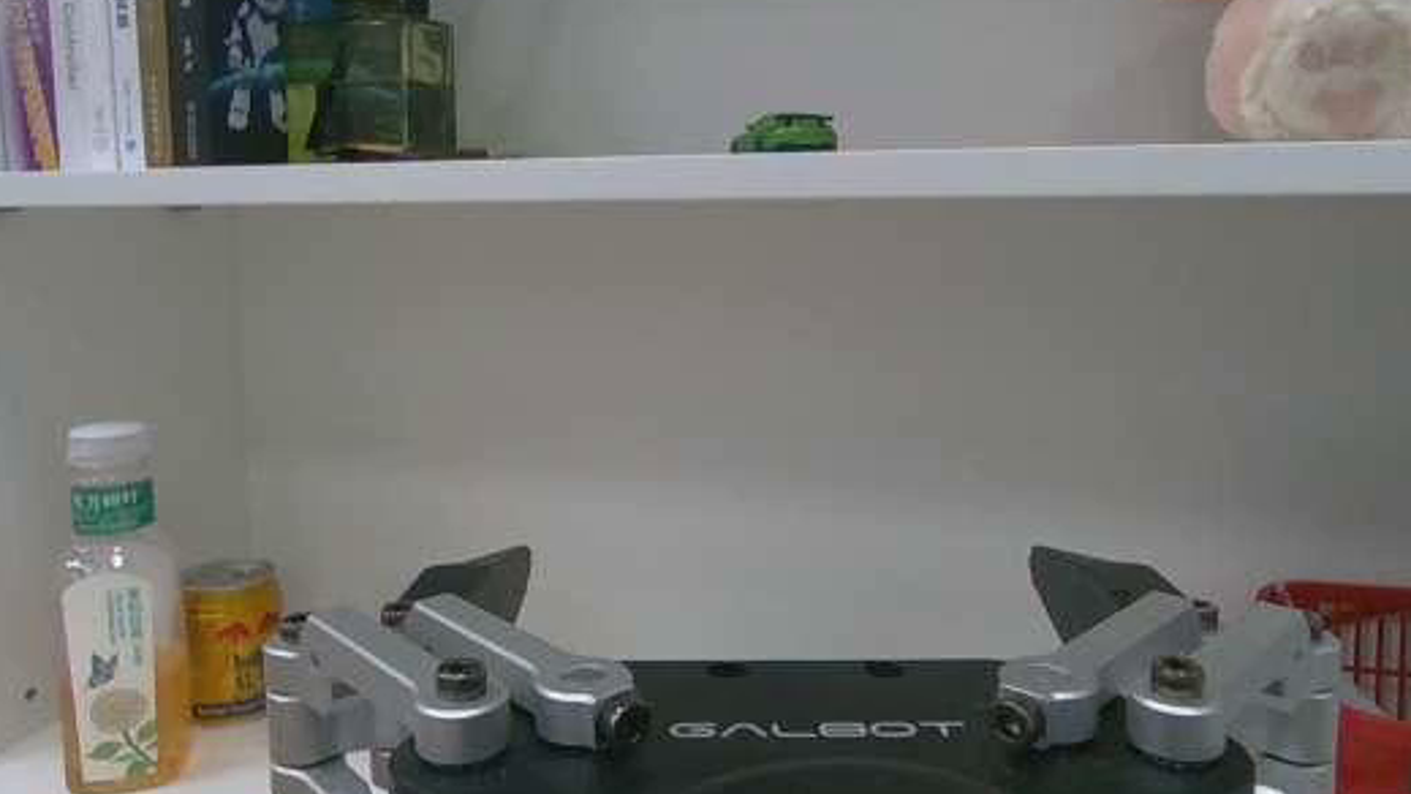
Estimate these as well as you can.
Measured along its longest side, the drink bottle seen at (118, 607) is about 206 millimeters.
